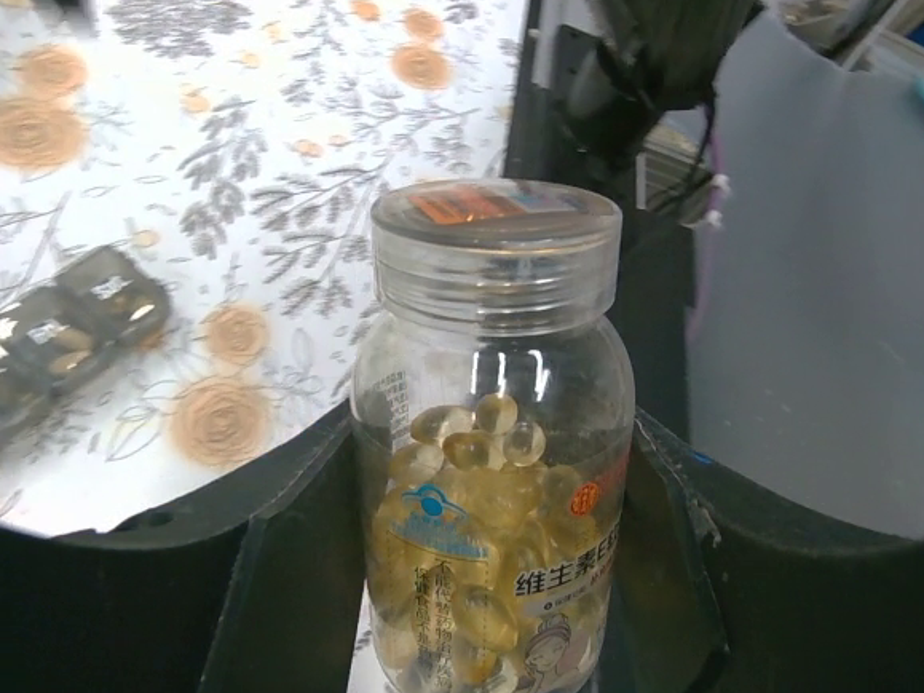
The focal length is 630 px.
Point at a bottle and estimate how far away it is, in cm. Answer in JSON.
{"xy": [495, 384], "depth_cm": 9.3}
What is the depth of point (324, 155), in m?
0.35
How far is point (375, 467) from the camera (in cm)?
10.4
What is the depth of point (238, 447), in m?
0.27
